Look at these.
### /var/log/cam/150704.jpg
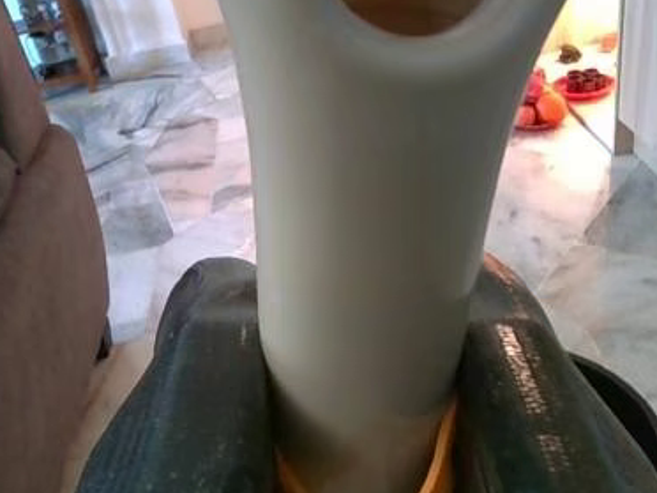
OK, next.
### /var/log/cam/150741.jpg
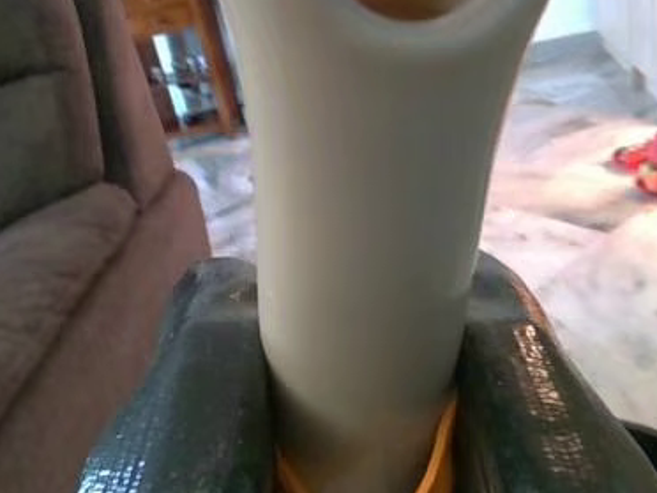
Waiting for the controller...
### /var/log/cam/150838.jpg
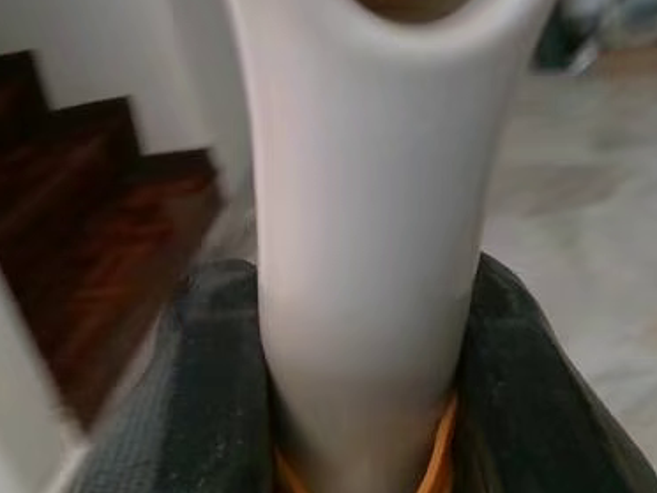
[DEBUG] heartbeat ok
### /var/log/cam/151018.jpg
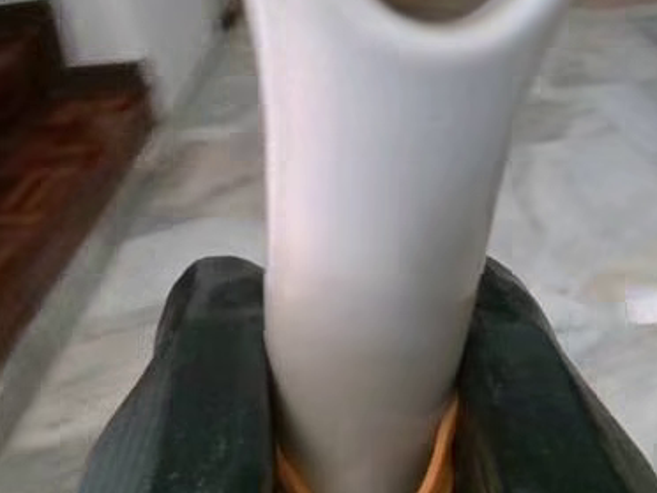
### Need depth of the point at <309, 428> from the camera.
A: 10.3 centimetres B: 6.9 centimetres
B

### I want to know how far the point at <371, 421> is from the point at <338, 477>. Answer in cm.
0.7 centimetres

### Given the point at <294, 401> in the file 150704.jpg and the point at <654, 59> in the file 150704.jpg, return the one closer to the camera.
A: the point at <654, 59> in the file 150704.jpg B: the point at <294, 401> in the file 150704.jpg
B

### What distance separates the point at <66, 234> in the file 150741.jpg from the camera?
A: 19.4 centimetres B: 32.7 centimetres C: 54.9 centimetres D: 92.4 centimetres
D

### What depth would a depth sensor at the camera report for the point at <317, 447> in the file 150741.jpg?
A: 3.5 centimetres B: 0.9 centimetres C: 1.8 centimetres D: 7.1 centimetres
D

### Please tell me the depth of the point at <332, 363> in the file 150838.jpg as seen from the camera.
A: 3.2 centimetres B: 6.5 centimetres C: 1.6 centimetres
B

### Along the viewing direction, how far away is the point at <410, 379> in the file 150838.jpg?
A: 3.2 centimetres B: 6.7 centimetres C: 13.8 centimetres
B

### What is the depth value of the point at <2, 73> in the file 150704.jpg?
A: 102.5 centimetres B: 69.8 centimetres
A

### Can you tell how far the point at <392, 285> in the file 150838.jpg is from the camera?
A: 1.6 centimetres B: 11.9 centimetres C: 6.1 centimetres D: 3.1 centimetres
C

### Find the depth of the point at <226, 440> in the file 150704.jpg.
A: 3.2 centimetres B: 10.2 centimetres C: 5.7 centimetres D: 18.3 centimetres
C

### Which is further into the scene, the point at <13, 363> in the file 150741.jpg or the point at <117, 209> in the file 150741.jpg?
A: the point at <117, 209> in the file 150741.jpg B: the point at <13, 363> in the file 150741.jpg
A

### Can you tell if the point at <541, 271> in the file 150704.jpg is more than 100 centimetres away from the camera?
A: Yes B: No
A

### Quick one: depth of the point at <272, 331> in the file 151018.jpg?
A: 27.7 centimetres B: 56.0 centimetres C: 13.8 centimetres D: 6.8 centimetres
D

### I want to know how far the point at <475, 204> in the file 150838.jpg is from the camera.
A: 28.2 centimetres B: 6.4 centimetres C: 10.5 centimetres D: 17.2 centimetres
B

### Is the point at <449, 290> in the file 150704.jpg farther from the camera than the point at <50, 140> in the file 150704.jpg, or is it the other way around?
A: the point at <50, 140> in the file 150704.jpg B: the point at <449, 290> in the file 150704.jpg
A

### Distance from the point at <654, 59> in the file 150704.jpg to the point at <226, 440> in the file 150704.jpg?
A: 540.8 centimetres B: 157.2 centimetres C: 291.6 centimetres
B

